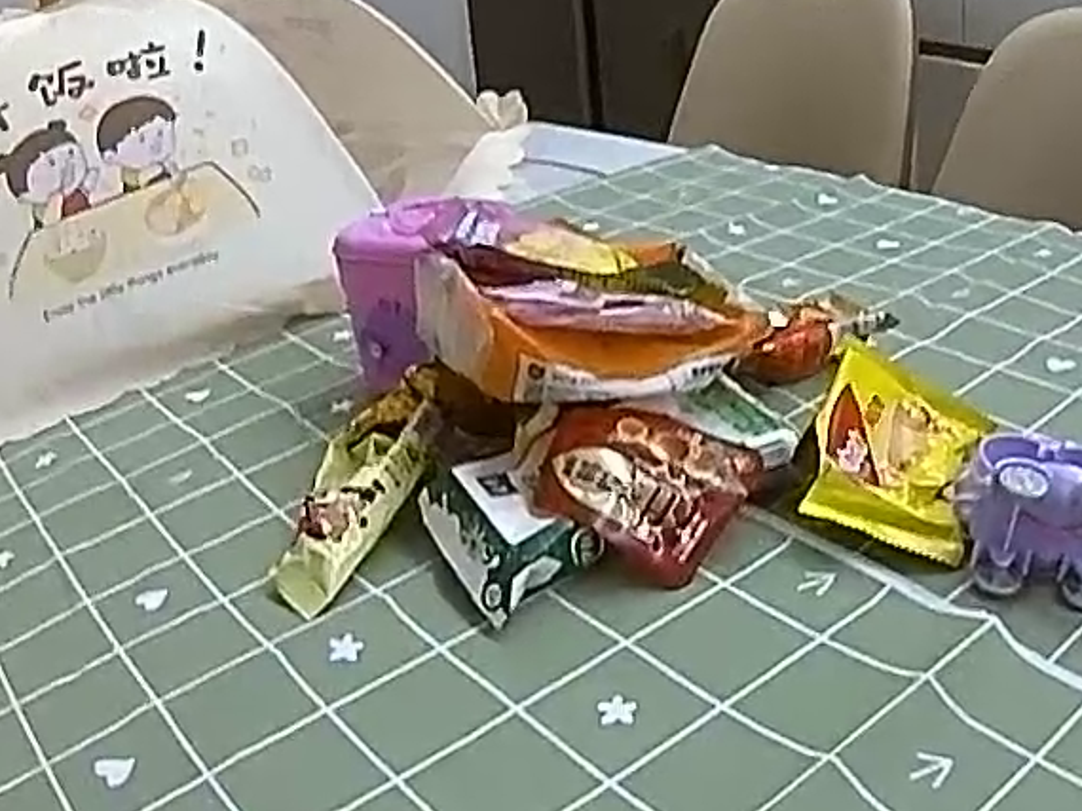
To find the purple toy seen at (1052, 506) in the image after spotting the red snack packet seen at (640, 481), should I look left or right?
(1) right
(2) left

(1) right

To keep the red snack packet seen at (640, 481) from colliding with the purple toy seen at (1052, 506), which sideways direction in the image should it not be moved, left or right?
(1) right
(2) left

(1) right

